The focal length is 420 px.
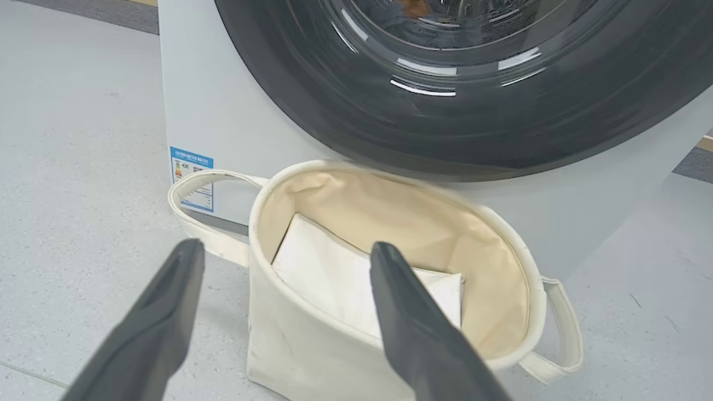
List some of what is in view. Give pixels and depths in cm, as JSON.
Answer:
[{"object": "washing machine", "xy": [201, 81], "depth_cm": 49.7}]

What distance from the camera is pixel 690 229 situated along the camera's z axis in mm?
972

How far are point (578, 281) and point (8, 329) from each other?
88.7cm

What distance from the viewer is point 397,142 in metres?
0.470

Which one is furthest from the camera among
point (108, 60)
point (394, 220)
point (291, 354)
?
point (108, 60)

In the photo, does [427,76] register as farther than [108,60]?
No

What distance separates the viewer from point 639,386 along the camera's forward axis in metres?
0.650

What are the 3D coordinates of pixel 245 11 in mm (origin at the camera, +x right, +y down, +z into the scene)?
(-108, -184, 398)

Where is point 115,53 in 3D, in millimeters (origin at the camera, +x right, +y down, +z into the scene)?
(-650, -400, 1056)

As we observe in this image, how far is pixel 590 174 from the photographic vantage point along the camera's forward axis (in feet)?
1.668

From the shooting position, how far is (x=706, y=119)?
0.450 metres

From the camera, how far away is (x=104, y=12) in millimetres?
1161

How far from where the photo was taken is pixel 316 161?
51.3 centimetres

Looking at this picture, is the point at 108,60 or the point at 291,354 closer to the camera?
the point at 291,354

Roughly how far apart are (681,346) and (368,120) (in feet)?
2.160

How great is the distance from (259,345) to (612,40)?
1.478 feet

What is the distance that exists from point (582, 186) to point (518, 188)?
68mm

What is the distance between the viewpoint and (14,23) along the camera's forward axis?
3.479 feet
